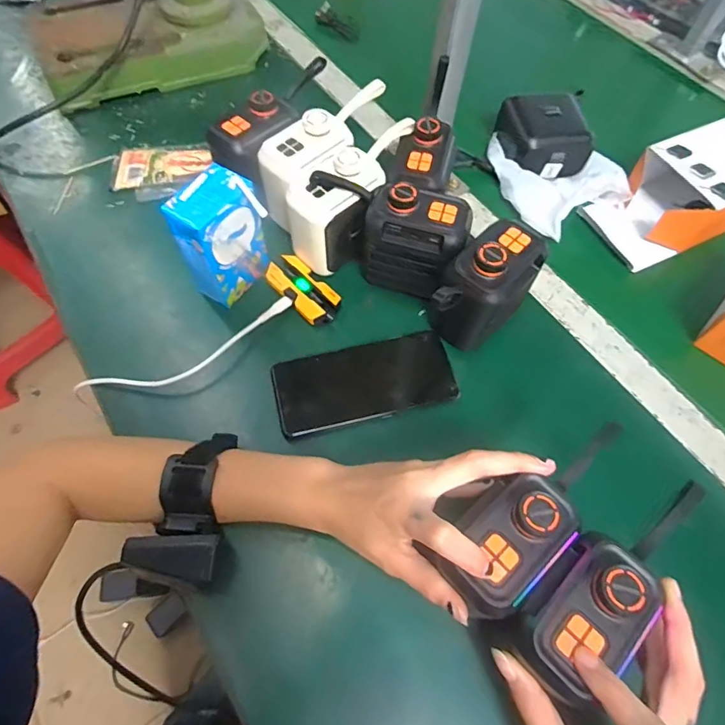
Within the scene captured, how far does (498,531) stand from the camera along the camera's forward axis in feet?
0.899

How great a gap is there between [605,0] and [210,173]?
71.9 cm

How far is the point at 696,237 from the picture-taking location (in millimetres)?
491

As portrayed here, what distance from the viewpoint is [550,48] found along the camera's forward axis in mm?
776

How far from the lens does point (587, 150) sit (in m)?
0.525

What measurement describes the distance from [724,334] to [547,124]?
0.927ft

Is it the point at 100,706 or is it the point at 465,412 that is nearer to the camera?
the point at 465,412

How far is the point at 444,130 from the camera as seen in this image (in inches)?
17.30

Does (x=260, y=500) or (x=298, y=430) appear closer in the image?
(x=260, y=500)

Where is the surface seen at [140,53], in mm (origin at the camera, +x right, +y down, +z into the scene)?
(-267, -370, 565)

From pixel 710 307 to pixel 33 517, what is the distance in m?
0.585

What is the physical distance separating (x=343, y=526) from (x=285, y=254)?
0.895 ft

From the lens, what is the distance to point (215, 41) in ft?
1.975

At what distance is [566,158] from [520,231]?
214mm

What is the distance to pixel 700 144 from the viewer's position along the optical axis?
1.604ft

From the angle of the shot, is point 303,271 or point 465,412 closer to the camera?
point 465,412

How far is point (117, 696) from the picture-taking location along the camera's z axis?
0.956 meters

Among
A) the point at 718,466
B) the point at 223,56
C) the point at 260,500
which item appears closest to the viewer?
the point at 260,500

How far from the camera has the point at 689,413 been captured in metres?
0.407

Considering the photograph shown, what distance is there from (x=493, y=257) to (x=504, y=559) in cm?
22.1

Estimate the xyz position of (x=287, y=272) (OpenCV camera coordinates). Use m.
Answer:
(-0.072, -0.086, 0.449)

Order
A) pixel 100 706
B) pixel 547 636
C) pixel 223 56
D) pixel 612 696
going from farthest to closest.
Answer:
1. pixel 100 706
2. pixel 223 56
3. pixel 547 636
4. pixel 612 696

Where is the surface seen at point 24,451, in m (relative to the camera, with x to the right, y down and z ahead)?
(-0.955, 0.251, 1.315)
